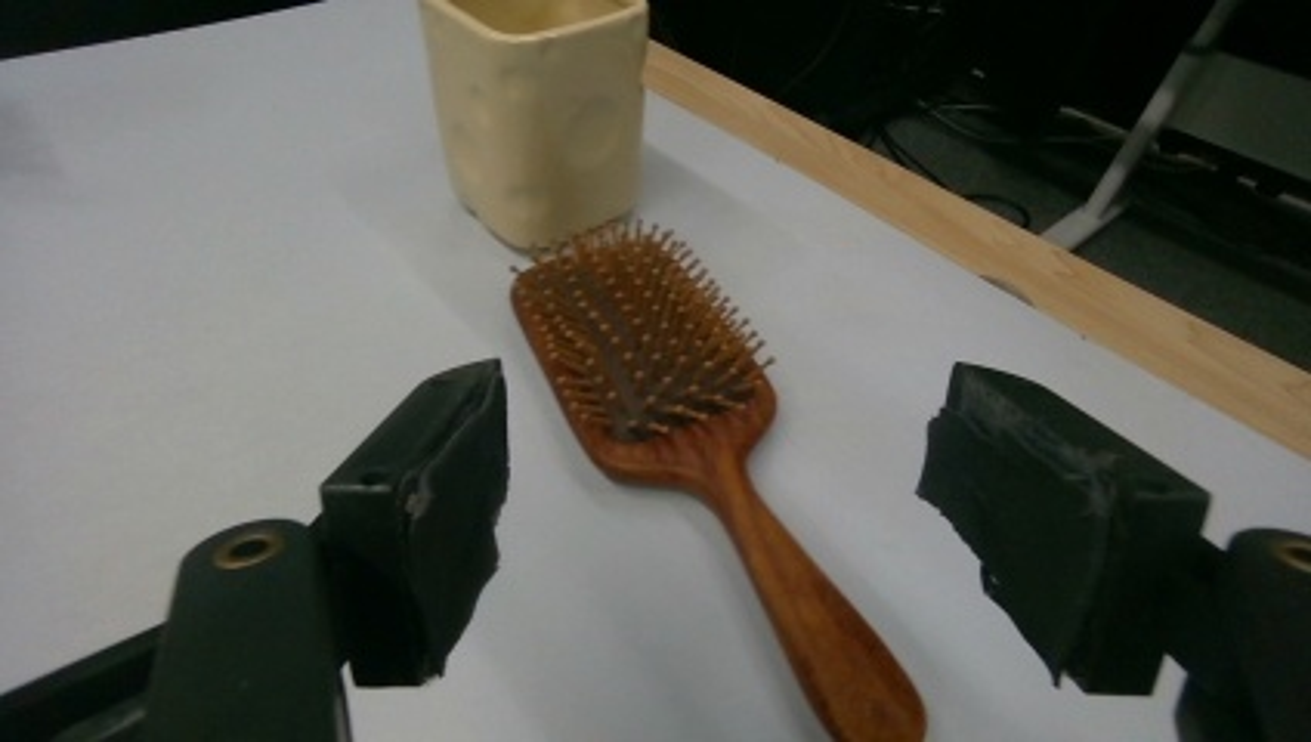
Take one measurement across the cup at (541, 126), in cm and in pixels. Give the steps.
True span ≈ 9.7 cm
Endpoints: (440, 126), (641, 126)
Span in pixels = 641 - 440 = 201 px
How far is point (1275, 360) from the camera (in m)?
0.350
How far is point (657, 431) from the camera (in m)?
0.250
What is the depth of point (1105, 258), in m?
1.403
